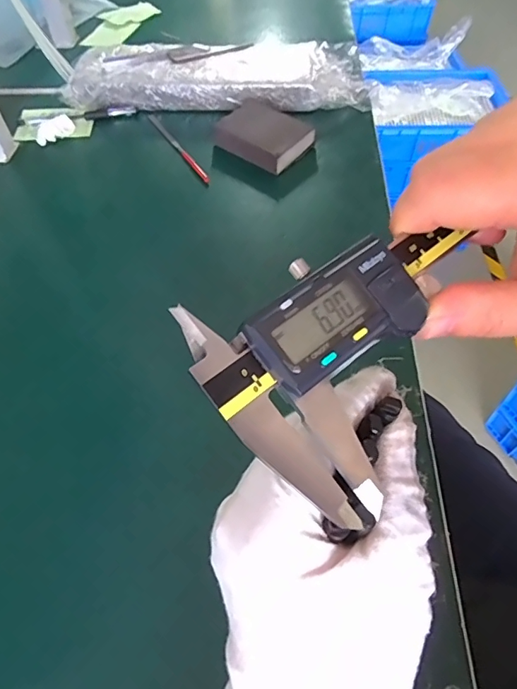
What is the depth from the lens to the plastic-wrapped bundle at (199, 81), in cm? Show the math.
Opposite edges: (70, 77), (363, 77)
Physical span across the view ≈ 36.3 cm
Span in pixels = 363 - 70 = 293 px
Focal length ≈ 480 px
Distance = focal length · physical span / span in pixels = 480 · 36.3 / 293 = 59.5 cm
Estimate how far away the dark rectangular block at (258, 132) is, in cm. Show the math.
Opposite edges: (222, 117), (301, 156)
Physical span across the view ≈ 9.7 cm
Span in pixels = √((301 - 222)² + (156 - 117)²) = 88 px
Distance = focal length · physical span / span in pixels = 480 · 9.7 / 88 = 52.9 cm
